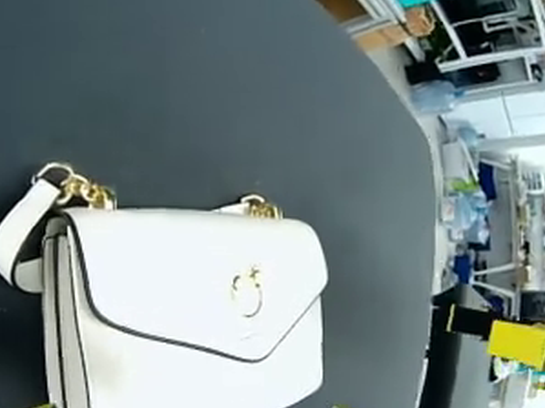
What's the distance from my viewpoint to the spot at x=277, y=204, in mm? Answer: Looks like 353 mm.
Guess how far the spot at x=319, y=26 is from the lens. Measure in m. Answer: 0.486 m or so.
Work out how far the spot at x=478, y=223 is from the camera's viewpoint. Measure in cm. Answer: About 370.1 cm from the camera.
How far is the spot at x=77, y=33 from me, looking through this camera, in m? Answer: Close to 0.223 m.
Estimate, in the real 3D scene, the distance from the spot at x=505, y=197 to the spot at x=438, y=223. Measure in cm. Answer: Roughly 154.9 cm in a straight line.
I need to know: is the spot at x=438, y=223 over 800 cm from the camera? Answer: No.
